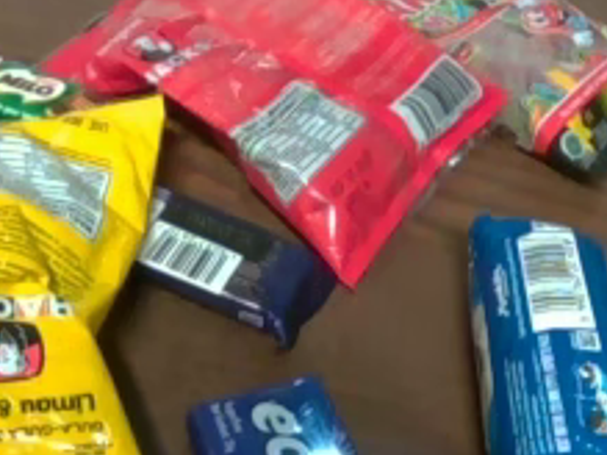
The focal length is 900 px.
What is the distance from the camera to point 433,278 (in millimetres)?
311

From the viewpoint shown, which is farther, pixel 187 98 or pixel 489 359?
pixel 187 98

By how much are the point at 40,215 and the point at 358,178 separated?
10.9 centimetres

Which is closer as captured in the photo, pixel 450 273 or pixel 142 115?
pixel 142 115

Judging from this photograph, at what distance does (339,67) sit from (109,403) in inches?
6.23

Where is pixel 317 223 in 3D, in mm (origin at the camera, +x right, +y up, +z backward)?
(4, 1, -296)

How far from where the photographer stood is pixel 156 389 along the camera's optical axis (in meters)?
0.263

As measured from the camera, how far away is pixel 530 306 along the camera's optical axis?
0.254m

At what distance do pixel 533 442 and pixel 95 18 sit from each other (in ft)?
0.852

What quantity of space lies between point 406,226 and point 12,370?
6.33 inches

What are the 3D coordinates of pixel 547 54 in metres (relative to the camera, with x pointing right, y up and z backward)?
(0.102, 0.073, -0.382)

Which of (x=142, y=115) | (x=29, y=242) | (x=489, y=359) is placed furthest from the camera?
(x=142, y=115)

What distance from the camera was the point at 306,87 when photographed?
12.43 inches

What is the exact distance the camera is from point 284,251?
28.7 cm

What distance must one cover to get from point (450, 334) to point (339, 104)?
87 millimetres

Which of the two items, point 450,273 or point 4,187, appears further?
point 450,273

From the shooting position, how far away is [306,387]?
24.8cm

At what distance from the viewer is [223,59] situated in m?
0.320

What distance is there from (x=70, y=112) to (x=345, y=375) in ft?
0.428

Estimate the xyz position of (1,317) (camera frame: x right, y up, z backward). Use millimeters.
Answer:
(-74, -22, -217)

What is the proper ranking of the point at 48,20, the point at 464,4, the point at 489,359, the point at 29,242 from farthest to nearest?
the point at 464,4
the point at 48,20
the point at 489,359
the point at 29,242

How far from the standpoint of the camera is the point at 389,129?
1.024 ft

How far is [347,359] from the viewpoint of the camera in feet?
0.925
